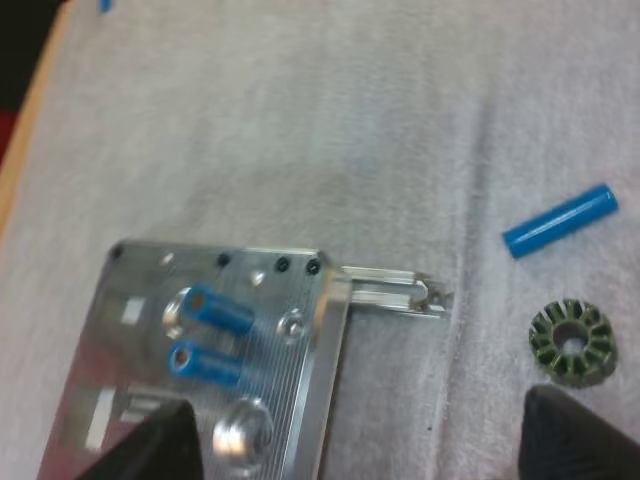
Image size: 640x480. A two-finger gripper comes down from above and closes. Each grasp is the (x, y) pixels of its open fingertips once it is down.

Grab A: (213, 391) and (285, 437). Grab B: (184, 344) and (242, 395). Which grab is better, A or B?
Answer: B

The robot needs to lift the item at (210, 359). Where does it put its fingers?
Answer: [[210, 395], [214, 341]]

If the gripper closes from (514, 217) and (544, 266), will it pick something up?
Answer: Yes

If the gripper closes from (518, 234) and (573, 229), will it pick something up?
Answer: No

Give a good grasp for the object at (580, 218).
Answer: [[544, 200], [575, 251]]

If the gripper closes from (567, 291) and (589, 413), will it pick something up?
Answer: Yes

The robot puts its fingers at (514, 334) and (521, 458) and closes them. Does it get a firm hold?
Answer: No

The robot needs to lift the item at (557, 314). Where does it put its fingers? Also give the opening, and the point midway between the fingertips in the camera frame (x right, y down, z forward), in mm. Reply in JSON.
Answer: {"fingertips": [[520, 367], [635, 331]], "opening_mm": 62, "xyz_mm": [133, 54, 334]}

